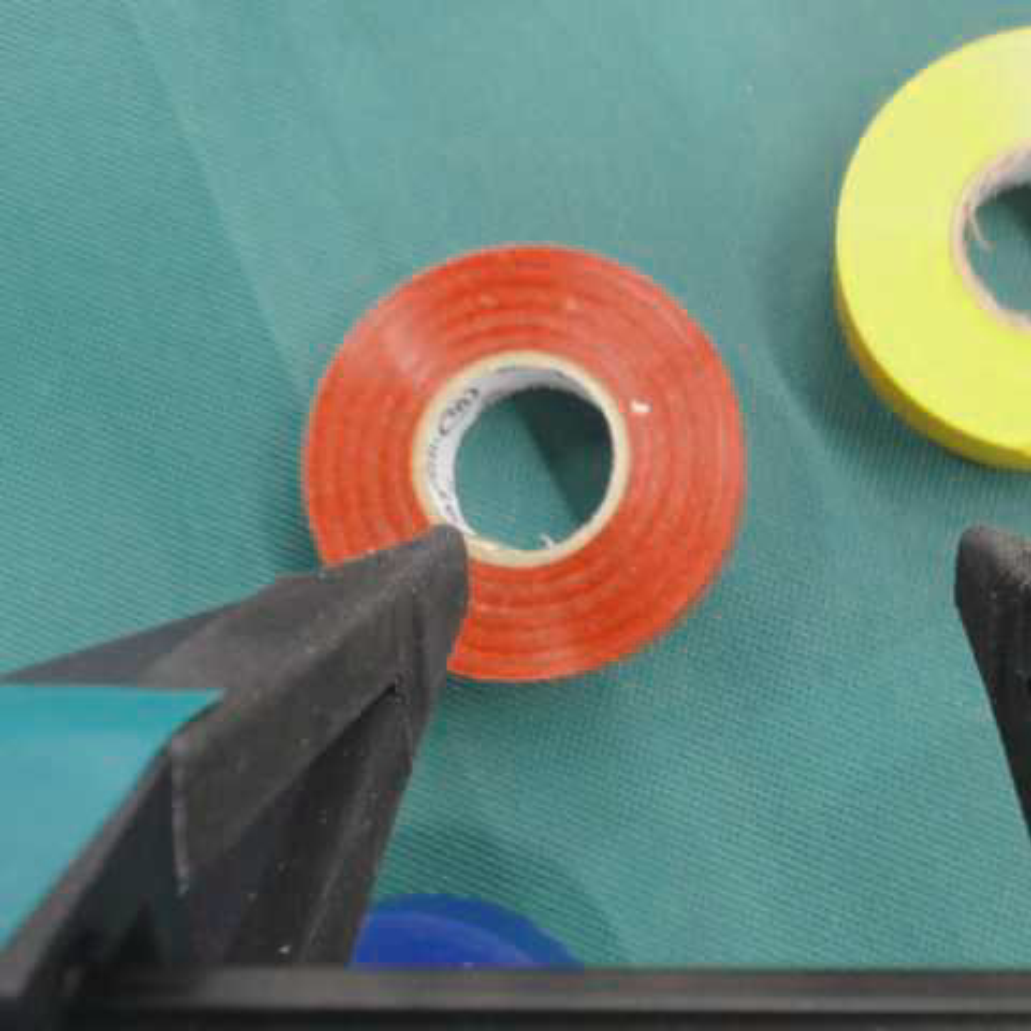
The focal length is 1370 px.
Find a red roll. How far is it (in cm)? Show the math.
Position in the image: (495, 323)
Edge pixels: (367, 315), (694, 598)
Apparent span = √((694 - 367)² + (598 - 315)²) = 432 px
Real span ≈ 7.4 cm
Depth = focal length × real span / apparent span = 1370 × 7.4 / 432 = 23.5 cm
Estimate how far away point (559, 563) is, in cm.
22.7
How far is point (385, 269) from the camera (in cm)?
25.6
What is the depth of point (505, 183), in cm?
25.6
